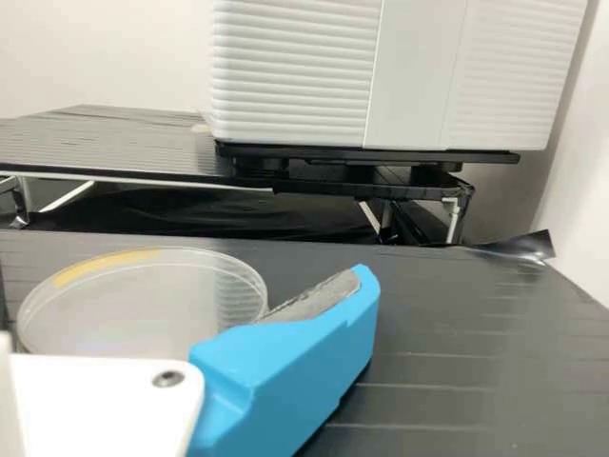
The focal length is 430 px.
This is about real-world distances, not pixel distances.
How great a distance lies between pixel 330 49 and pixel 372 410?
27.9 centimetres

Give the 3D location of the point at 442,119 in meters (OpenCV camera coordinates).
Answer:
(0.120, -0.093, 0.371)

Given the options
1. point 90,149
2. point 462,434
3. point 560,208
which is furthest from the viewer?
point 90,149

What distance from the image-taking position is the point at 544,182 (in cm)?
43.2

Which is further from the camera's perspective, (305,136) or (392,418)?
(305,136)

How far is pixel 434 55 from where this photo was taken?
34.5 cm

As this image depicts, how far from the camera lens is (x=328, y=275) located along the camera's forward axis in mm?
215

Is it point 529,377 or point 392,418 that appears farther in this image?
point 529,377

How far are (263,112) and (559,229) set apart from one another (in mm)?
303

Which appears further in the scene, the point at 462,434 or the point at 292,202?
the point at 292,202

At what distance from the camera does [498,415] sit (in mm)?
130

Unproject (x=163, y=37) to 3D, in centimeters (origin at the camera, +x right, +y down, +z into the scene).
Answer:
(-36.1, -48.8, 110.8)

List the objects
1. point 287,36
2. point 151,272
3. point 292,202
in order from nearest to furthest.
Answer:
point 151,272, point 287,36, point 292,202

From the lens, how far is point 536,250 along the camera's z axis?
244mm

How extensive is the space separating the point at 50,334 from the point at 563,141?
436 mm

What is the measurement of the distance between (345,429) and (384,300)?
0.08 meters

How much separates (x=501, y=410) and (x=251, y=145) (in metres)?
0.28

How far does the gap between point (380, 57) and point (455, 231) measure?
190 millimetres

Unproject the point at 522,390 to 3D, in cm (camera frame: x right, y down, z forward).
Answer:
(7.2, 5.3, 14.1)

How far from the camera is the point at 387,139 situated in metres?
0.37

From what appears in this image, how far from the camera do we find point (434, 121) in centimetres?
37.0

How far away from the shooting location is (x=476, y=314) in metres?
0.18

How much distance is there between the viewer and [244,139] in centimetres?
34.4
